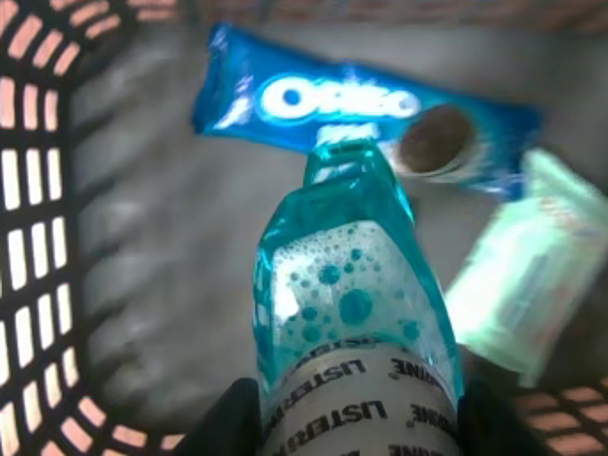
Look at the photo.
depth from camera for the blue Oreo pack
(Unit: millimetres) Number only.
315

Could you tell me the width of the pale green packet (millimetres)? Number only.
72

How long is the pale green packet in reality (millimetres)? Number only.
129

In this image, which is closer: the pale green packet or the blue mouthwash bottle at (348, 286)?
blue mouthwash bottle

